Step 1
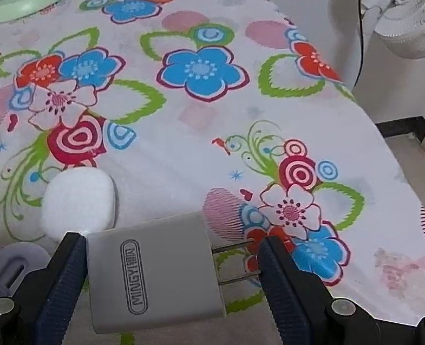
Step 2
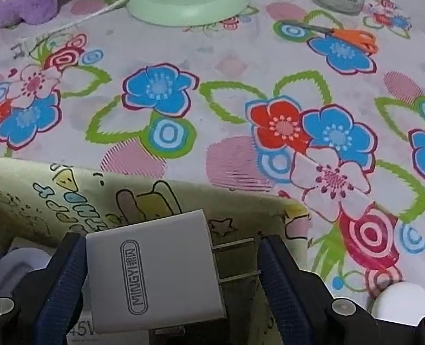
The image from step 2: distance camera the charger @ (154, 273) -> 107 millimetres.
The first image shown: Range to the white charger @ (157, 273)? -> 107 millimetres.
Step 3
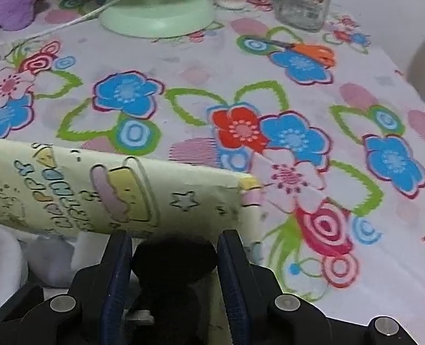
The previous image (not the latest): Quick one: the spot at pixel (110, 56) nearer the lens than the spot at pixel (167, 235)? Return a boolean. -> False
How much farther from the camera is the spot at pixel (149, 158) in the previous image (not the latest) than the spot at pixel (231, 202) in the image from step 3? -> 103 millimetres.
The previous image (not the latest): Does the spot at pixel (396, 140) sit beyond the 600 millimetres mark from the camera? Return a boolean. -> False
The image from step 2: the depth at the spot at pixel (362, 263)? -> 214 millimetres.
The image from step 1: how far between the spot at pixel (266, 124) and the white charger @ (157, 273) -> 170 millimetres.
